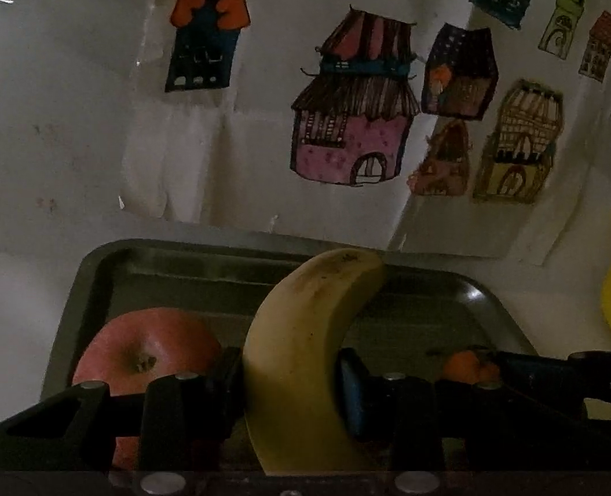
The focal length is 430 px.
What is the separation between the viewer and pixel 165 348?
0.156m

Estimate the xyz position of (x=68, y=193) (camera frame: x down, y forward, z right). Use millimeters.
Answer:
(-36, 249, -152)

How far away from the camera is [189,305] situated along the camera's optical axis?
0.855 ft

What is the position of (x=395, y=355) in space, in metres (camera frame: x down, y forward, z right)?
(0.069, 0.274, 0.059)

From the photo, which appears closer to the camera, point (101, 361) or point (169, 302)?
point (101, 361)

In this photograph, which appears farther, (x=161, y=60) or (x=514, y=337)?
(x=514, y=337)

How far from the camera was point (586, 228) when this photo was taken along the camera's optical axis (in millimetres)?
380

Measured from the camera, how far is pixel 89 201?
256 millimetres

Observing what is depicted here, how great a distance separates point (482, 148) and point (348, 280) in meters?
0.182

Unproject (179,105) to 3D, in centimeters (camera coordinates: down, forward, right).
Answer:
(-8.3, 23.7, -7.3)

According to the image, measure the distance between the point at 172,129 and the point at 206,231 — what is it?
74 mm

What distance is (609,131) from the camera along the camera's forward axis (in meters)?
0.322

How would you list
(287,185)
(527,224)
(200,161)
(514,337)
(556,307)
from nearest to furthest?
(200,161) → (287,185) → (514,337) → (527,224) → (556,307)

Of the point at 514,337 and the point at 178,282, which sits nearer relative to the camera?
the point at 178,282

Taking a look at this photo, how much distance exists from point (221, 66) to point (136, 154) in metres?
0.071

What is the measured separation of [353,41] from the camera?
237mm

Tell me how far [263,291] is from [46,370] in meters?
0.154

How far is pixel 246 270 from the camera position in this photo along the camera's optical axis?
0.291 metres

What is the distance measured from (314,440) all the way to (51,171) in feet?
0.752

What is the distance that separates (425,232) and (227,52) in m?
0.188

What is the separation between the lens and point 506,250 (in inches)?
14.14

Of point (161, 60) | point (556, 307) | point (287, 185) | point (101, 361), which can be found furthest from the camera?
point (556, 307)

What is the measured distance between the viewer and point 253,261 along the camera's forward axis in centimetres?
29.2
